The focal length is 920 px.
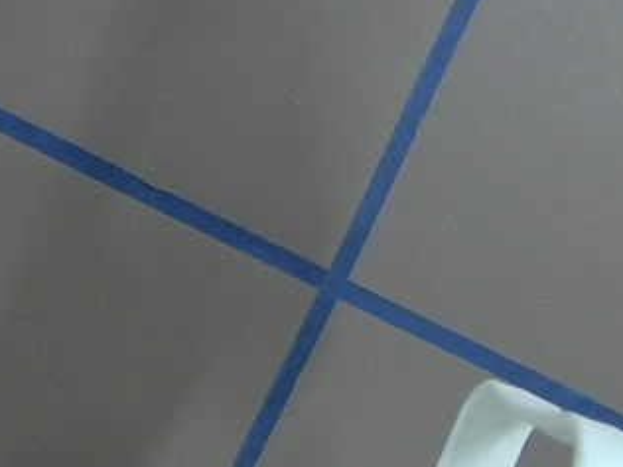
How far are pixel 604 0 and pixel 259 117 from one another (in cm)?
16.9

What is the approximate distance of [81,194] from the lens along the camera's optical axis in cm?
41.0

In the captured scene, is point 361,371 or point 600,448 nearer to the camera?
point 600,448

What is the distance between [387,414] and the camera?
16.87 inches

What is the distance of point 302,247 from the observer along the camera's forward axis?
1.390 feet

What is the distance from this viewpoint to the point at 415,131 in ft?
1.413

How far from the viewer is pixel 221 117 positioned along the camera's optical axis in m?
0.419

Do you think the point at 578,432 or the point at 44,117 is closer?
the point at 578,432

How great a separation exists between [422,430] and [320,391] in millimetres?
52

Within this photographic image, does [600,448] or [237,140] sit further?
[237,140]

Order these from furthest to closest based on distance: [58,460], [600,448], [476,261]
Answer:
1. [476,261]
2. [58,460]
3. [600,448]

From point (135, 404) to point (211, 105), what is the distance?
0.141 meters

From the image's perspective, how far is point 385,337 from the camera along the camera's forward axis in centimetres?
42.8

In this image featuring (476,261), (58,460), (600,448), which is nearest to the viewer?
(600,448)

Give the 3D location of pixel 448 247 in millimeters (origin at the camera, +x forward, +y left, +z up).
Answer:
(433, -63, -7)

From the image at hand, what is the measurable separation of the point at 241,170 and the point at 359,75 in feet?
0.227

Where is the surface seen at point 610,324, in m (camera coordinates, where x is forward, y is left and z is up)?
(0.443, -0.140, -0.043)

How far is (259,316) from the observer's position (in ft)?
1.380

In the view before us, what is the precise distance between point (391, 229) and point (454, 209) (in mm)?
31

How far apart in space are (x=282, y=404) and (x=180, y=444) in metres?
0.051

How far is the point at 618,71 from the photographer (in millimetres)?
443

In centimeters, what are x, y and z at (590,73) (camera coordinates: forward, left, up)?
(44.2, -12.8, 7.4)

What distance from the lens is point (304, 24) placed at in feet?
1.391
